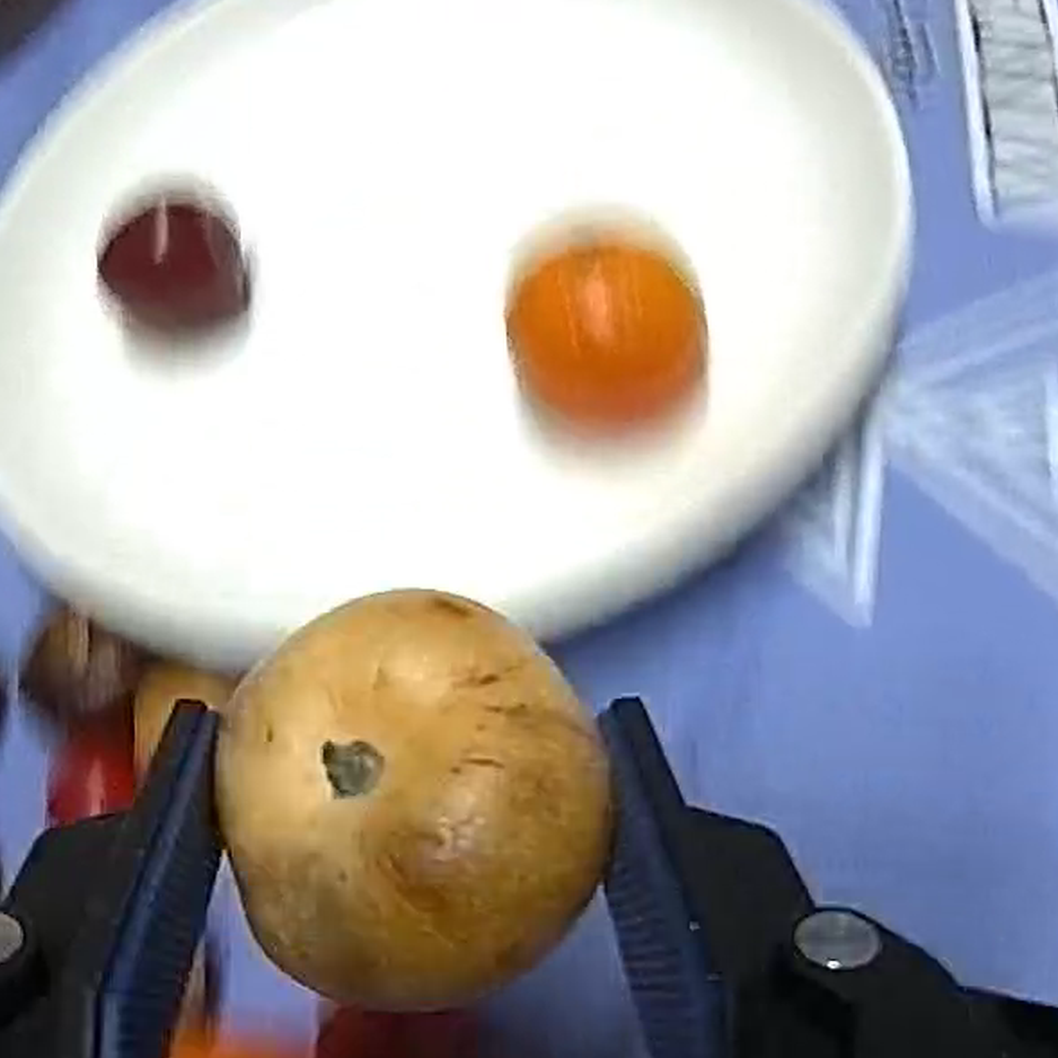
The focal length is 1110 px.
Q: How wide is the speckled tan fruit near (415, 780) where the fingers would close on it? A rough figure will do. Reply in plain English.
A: My estimate is 4 cm.
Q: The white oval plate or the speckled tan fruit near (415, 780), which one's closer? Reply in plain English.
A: The speckled tan fruit is closest.
